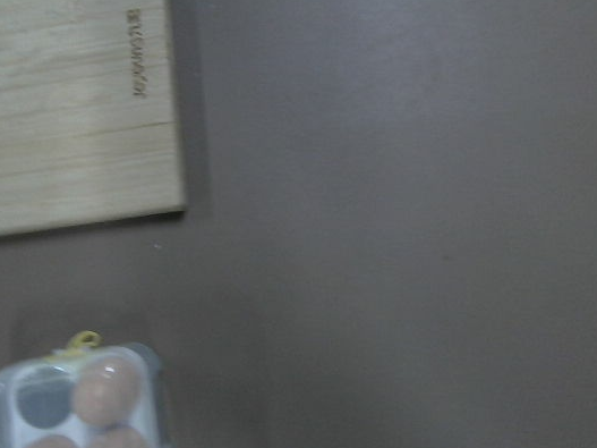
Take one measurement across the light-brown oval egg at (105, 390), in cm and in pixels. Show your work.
Physical size ≈ 3.1 cm
Opposite edges: (80, 379), (133, 403)
Size in pixels = √((133 − 80)² + (403 − 379)²) = 58 px
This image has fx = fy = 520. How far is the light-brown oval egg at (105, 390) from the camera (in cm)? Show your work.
Distance = focal length × physical size ÷ size in pixels = 520 × 3.1 ÷ 58 = 27.8 cm
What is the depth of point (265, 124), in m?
0.393
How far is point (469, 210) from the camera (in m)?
0.379
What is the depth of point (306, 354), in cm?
37.6
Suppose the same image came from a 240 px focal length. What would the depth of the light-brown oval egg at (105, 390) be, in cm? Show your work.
Distance = focal length × physical size ÷ size in pixels = 240 × 3.1 ÷ 58 = 12.8 cm
